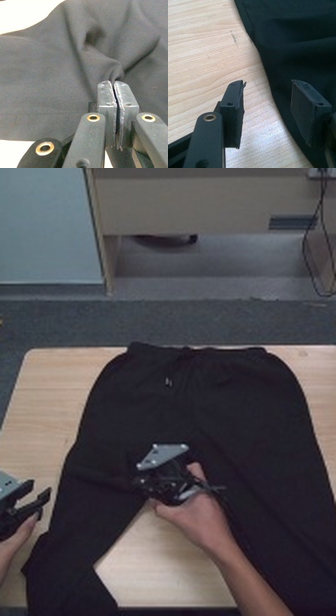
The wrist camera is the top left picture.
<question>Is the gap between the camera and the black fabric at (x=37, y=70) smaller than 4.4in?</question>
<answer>No</answer>
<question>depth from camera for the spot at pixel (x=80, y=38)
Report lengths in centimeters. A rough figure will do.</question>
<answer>19cm</answer>
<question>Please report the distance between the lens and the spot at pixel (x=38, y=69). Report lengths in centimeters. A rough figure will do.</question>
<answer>19cm</answer>
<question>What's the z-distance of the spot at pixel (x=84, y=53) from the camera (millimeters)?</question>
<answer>180mm</answer>
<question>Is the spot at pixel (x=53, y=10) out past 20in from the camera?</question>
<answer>No</answer>
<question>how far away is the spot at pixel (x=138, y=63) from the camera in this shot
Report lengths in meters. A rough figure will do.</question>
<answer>0.17m</answer>
